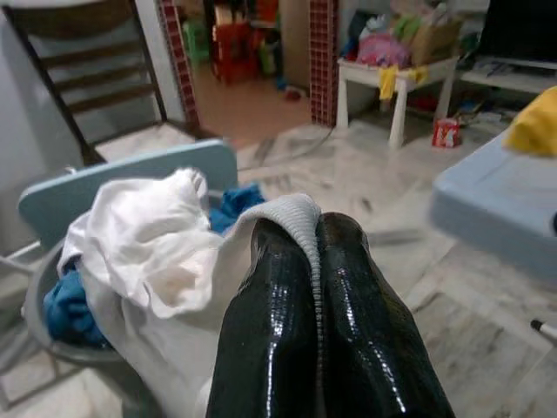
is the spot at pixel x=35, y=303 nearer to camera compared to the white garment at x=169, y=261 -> No
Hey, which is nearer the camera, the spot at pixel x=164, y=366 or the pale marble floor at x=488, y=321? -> Of the spot at pixel x=164, y=366 and the pale marble floor at x=488, y=321, nearest the camera position is the spot at pixel x=164, y=366.
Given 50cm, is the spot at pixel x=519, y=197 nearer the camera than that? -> Yes
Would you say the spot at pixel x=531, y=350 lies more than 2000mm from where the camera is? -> No
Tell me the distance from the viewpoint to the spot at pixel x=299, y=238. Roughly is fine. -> In camera coordinates, the spot at pixel x=299, y=238 has a depth of 8cm.
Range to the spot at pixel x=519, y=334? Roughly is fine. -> The spot at pixel x=519, y=334 sits 96cm from the camera.
